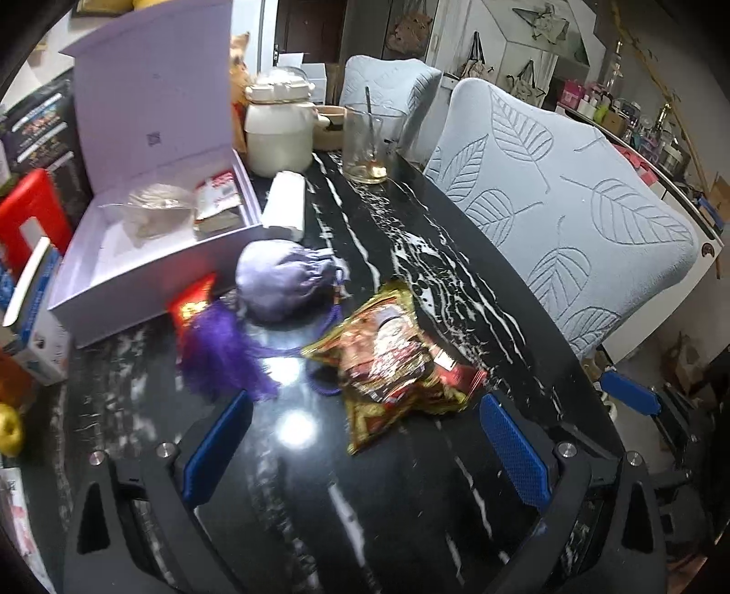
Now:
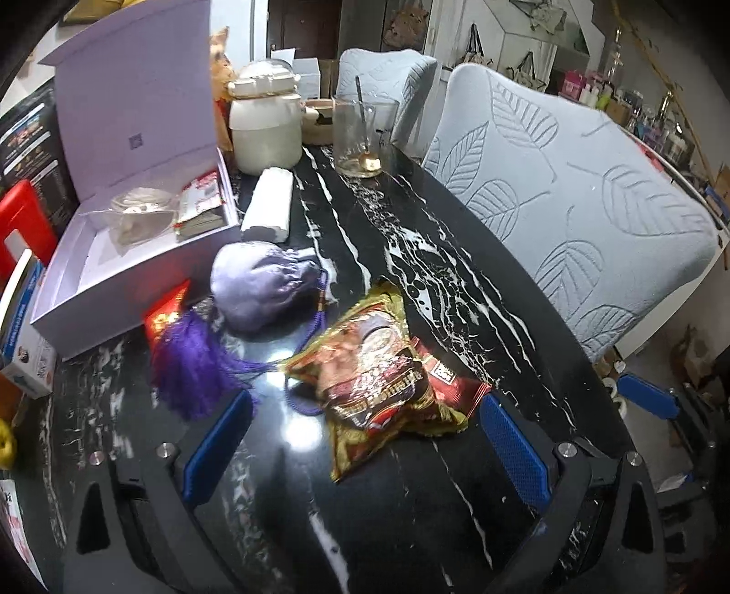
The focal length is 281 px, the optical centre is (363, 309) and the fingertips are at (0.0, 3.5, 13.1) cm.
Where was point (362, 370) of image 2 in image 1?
[379, 353]
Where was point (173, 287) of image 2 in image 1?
[198, 278]
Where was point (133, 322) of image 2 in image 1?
[156, 311]
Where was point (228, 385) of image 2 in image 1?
[254, 370]
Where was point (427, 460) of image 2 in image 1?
[433, 435]
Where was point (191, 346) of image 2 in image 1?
[221, 332]
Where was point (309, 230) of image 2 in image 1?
[321, 231]
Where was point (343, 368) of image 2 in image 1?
[363, 351]
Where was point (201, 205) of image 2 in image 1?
[220, 204]
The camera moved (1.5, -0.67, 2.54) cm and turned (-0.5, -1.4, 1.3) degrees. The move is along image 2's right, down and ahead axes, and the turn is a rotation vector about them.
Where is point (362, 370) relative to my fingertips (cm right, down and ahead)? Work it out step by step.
Same point in image 1: (379, 353)
Lens distortion: small
Without the rotation = (379, 353) rotated by (0.5, 1.4, -1.3) degrees = (387, 350)
Disparity in x = 387 - 362 = 25 px
Pixels from centre = 387 - 363 = 24 px
Depth = (focal length × move right - pixels from centre × move ahead) / disparity = (281 × 1.5 - 24 × 2.54) / 25 = (421.5 - 60.96) / 25 = 360.54 / 25 = 14.4 cm
Right of the camera = (x - centre x) × depth / focal length = (362 - 363) × 14.4 / 281 = -0.1 cm
Down from the camera = (y - centre y) × depth / focal length = (370 - 309) × 14.4 / 281 = 3.1 cm
From the fingertips = (right, down, depth) - fingertips = (-0.1, 3.1, 14.4) - (0.0, 3.5, 13.1) = (-0.1, -0.4, 1.3) cm
Would closing now pinch that exact spot? maybe
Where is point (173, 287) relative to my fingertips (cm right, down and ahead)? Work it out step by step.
Same point in image 1: (198, 278)
Lens distortion: too large to triangulate
Estimated depth ≈ 18.0 cm
Right of the camera ≈ -14.7 cm
Down from the camera ≈ -1.7 cm
From the fingertips = (right, down, depth) - fingertips = (-14.7, -1.7, 18.0) - (0.0, 3.5, 13.1) = (-14.7, -5.2, 4.9) cm
Would closing now pinch that exact spot? no
